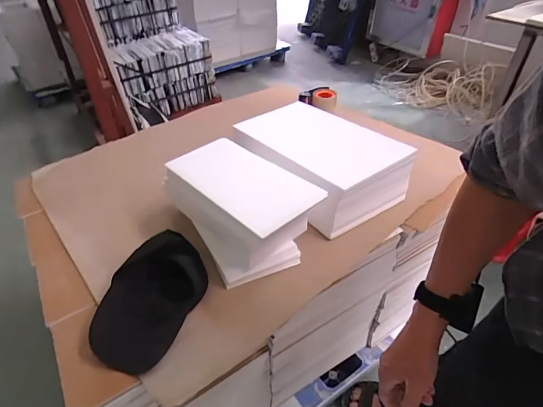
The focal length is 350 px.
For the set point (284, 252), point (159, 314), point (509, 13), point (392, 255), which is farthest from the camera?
point (509, 13)

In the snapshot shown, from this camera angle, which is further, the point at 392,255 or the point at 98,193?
the point at 98,193

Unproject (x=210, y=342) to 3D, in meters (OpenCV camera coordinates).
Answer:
(-0.114, 0.258, 0.648)

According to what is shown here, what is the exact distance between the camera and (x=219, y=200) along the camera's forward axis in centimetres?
69.4

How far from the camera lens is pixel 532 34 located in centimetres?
173.2

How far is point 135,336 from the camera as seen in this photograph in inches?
24.50

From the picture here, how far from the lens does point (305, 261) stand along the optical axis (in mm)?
784

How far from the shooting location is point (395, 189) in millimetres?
891

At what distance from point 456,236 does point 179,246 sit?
0.508 metres

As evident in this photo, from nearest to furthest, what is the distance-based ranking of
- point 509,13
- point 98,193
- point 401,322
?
point 98,193 < point 401,322 < point 509,13

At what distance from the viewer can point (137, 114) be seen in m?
2.124

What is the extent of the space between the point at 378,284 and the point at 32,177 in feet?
3.562

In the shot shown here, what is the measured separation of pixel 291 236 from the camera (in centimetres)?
78.6

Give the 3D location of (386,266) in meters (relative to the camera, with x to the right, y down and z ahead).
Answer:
(0.285, 0.158, 0.909)

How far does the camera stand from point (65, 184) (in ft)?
3.448

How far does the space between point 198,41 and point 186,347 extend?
91.95 inches

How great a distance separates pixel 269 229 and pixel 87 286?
42.6 cm

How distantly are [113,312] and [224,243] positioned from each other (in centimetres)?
24.8

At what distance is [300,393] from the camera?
1.081 meters

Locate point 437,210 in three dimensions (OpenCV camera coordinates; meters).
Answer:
(0.408, 0.018, 0.914)

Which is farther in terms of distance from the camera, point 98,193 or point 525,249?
point 98,193

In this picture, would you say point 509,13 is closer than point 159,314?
No

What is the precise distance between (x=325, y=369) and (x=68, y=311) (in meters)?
0.774
